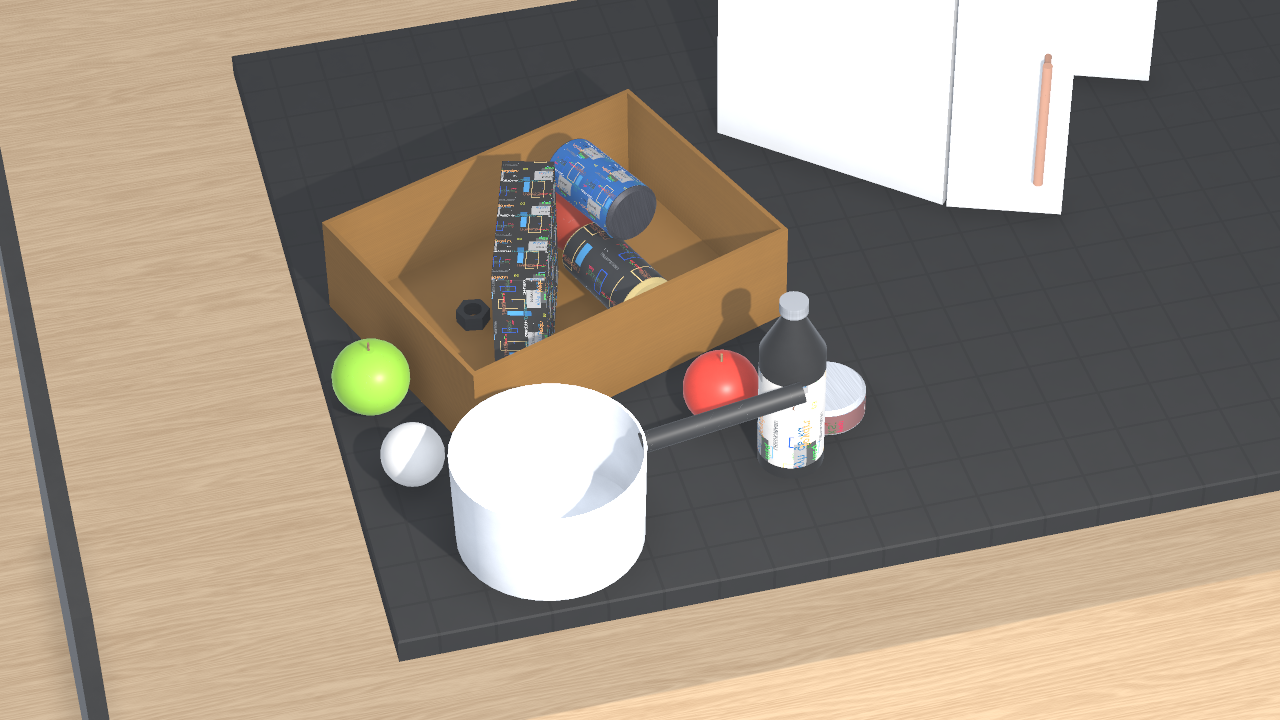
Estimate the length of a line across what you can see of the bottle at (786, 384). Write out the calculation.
Actual span ≈ 6.8 cm
Edges: (758, 383), (825, 386)
Span in the image = √((825 − 758)² + (386 − 383)²) = 67 px
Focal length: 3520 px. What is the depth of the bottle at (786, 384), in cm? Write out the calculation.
Distance = focal length × actual span / span in the image = 3520 × 6.8 / 67 = 357.3 cm
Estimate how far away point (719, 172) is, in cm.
384.0
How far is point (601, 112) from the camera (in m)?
3.939
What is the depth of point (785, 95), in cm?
399.5
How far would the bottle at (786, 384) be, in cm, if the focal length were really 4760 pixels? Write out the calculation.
Distance = focal length × actual span / span in the image = 4760 × 6.8 / 67 = 483.1 cm
